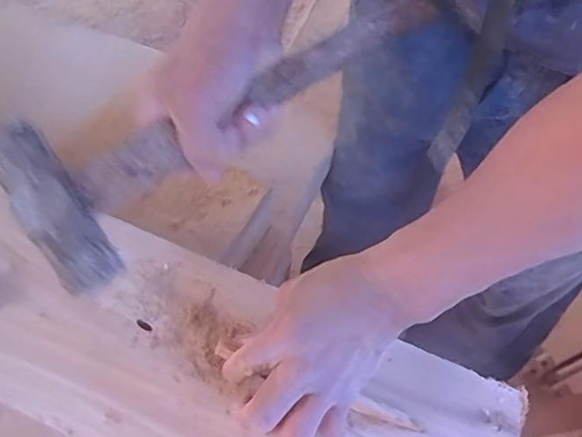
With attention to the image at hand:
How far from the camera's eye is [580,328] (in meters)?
1.044

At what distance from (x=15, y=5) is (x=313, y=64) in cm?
62.8

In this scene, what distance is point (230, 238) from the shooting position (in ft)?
1.743

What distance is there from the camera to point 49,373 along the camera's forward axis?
1.294ft

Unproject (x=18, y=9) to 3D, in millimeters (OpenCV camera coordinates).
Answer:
(-402, -309, 772)

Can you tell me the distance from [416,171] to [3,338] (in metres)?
0.506

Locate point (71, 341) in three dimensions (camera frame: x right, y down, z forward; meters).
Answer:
(-0.175, 0.098, 0.410)

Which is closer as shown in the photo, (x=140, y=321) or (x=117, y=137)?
(x=140, y=321)

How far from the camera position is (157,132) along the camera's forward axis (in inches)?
14.51

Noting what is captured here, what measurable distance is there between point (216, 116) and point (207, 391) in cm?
20.7

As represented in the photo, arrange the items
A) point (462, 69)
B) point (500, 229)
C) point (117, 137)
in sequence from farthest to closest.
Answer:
point (117, 137), point (462, 69), point (500, 229)

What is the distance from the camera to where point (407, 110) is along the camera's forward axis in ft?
1.840

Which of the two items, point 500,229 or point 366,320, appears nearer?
point 500,229

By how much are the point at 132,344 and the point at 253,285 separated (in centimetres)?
10.9

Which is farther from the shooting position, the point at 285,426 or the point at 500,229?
the point at 285,426

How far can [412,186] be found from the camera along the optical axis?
0.727 meters

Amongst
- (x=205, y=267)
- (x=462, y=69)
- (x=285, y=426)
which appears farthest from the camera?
(x=462, y=69)

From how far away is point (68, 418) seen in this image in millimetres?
379

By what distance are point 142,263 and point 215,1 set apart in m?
0.223

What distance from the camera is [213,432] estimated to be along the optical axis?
381mm

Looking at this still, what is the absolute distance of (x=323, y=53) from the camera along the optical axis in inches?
14.60

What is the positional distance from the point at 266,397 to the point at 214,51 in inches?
8.90

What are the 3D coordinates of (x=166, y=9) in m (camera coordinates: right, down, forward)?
(-0.423, -0.709, 1.786)
